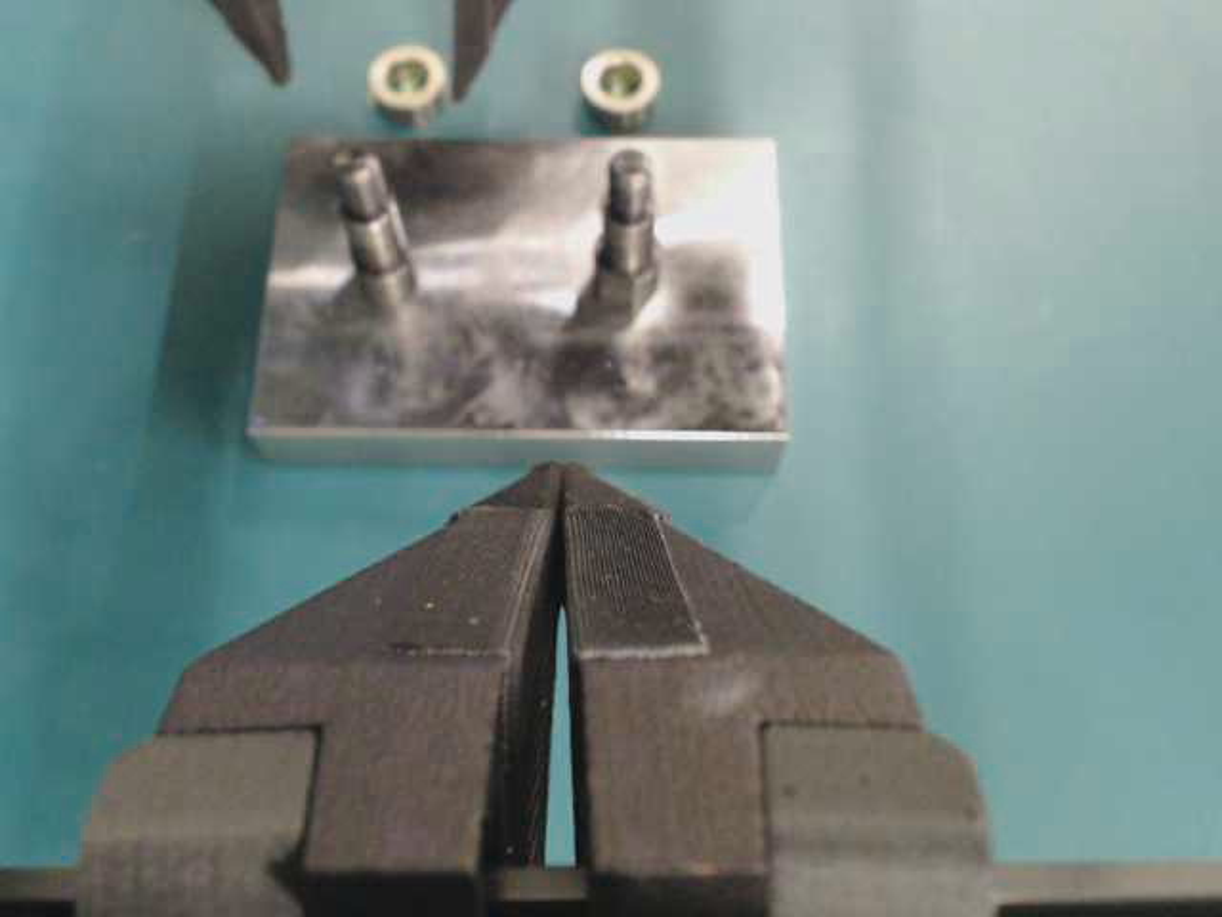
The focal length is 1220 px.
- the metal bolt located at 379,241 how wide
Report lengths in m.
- The width of the metal bolt located at 379,241 is 0.014 m.
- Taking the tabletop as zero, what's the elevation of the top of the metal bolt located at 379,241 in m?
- The top of the metal bolt located at 379,241 is 0.075 m above the tabletop.
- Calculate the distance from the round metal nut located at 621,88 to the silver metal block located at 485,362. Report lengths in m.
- From the round metal nut located at 621,88 to the silver metal block located at 485,362 it is 0.116 m.
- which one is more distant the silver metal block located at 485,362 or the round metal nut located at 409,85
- For the silver metal block located at 485,362 versus the round metal nut located at 409,85, the deeper object is the round metal nut.
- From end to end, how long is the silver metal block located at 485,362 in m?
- The longest measurement of the silver metal block located at 485,362 is around 0.146 m.
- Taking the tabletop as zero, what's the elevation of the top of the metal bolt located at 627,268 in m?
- Measured up from the tabletop, the highest point of the metal bolt located at 627,268 is at 0.076 m.
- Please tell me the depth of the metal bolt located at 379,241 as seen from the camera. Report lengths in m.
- The range from the camera to the metal bolt located at 379,241 is 0.318 m.
